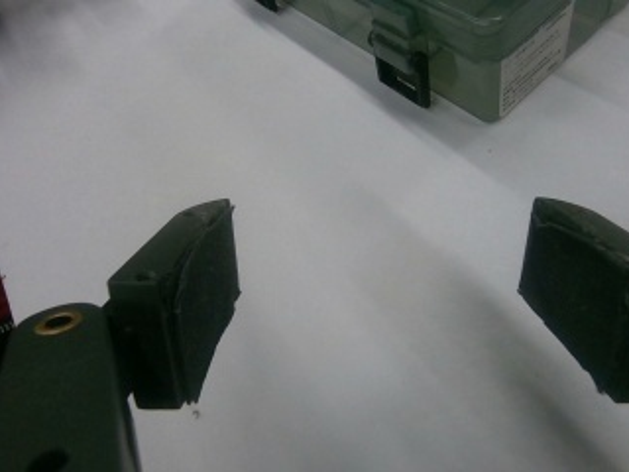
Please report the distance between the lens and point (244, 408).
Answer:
Around 5.5 in.
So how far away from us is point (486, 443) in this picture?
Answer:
About 4.3 in from the camera.
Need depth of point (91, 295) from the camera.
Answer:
About 7.4 in from the camera.
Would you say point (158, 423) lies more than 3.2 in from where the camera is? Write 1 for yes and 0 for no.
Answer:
1
